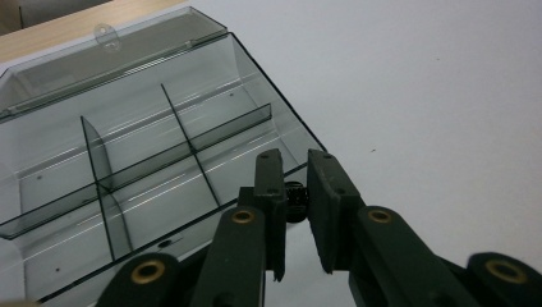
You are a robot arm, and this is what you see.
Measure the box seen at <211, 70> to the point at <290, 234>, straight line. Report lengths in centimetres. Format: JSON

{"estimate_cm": 15.3}

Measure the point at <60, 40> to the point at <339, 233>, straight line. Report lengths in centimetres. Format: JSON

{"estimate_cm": 38.5}

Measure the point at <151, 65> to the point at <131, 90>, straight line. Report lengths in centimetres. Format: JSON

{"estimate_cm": 4.1}

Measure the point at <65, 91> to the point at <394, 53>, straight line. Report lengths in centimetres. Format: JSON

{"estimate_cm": 26.3}

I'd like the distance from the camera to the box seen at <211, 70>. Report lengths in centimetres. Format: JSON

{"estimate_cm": 23.9}

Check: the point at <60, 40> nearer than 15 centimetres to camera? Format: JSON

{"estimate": false}

